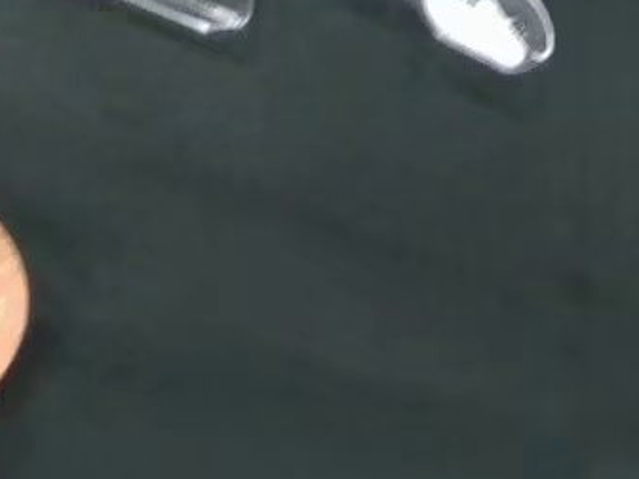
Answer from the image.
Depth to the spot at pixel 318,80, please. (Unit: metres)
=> 0.450 m
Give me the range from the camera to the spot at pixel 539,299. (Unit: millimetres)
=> 450 mm
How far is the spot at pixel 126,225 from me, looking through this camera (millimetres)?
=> 385 mm
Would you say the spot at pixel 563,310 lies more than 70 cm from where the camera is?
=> no
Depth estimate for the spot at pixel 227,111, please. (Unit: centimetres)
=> 42.4 cm
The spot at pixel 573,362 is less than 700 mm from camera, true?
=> yes
